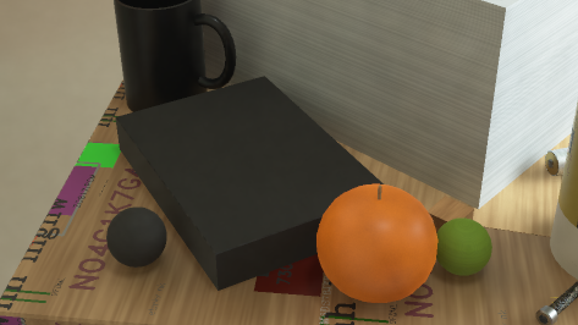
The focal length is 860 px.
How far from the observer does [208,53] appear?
83.2cm

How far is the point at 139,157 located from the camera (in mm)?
691

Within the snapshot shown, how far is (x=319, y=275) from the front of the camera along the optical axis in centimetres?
61.6

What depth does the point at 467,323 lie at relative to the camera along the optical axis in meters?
0.577

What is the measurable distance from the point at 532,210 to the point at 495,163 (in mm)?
48

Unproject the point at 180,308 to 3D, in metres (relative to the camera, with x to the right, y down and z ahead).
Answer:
(-0.074, 0.099, 0.589)

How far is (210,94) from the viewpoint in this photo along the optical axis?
756 millimetres

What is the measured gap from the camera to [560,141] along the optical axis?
0.751m

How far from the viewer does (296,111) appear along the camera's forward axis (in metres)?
0.731

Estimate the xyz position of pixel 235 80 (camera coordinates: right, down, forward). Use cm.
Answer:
(-5.1, -7.9, 82.1)

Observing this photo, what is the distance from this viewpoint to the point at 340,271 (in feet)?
1.840

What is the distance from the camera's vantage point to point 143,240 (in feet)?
1.963

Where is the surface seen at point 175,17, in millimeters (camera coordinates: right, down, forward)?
(-98, -124, 736)
